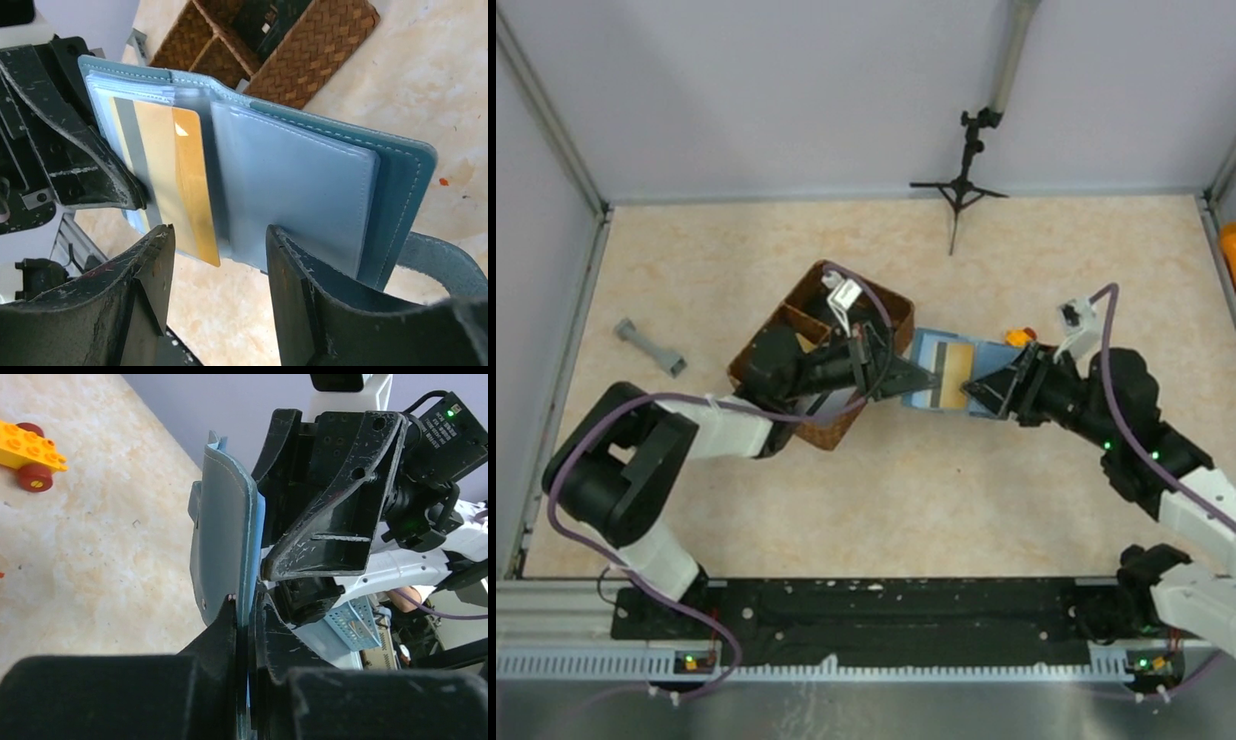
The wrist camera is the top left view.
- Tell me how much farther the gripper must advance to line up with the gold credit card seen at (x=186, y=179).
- 1.4 cm
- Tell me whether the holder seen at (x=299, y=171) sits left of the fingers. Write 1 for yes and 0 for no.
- 0
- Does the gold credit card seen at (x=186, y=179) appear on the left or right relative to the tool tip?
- left
